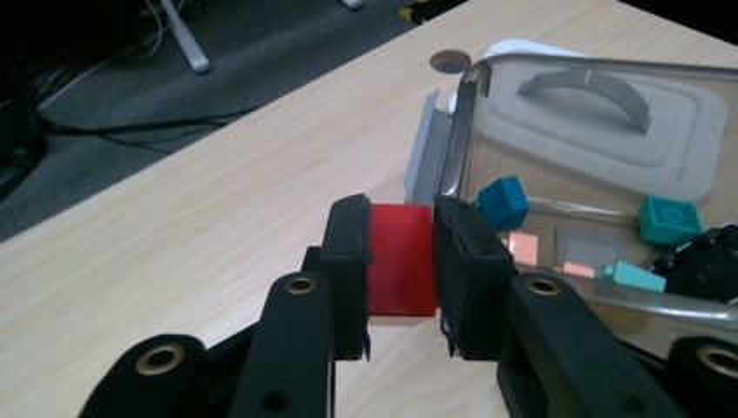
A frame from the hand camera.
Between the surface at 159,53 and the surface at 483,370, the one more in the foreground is the surface at 483,370.
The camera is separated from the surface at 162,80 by 154.8 cm.
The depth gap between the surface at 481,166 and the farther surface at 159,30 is 138.3 cm.
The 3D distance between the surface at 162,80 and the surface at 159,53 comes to 21.9 cm.
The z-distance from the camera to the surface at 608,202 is 32.7 cm.
